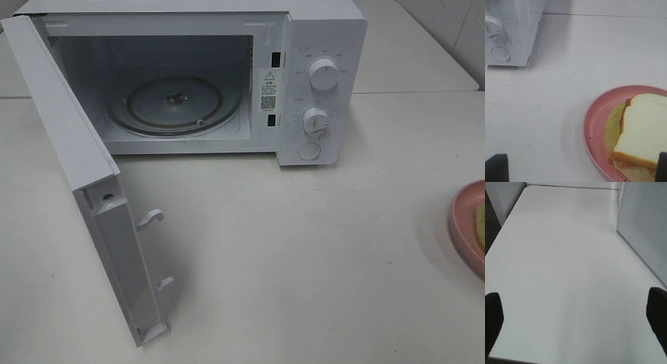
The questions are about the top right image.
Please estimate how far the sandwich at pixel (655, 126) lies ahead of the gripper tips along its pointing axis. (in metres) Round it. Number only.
0.24
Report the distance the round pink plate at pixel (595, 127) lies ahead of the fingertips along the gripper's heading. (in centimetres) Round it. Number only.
29
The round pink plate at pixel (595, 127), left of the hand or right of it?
right
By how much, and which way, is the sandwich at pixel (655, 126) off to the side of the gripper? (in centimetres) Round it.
right by 11
